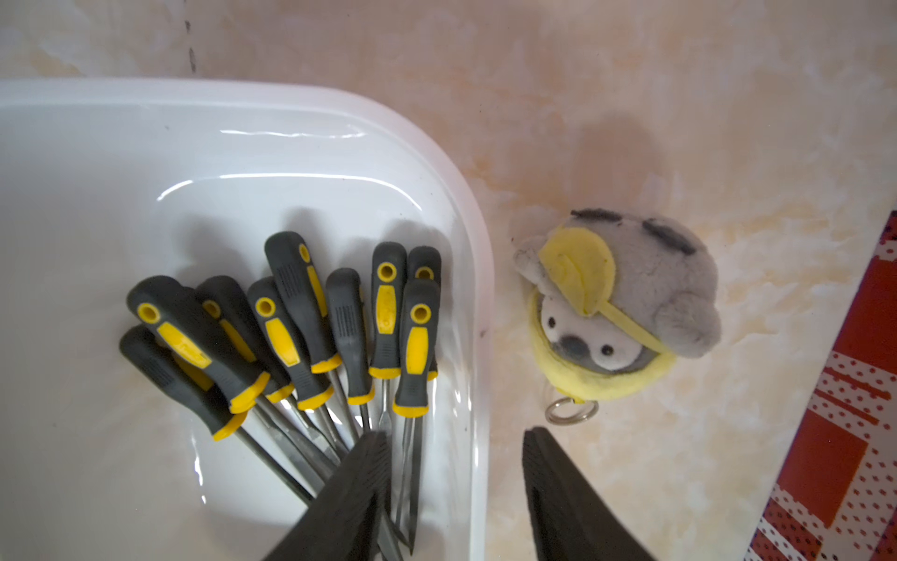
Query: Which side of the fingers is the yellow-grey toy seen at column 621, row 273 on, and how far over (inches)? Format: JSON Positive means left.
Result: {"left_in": -2.3}
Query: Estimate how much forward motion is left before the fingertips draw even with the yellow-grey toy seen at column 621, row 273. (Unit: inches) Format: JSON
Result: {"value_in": 1.5}
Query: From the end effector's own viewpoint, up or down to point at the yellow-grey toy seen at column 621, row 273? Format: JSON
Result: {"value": "up"}
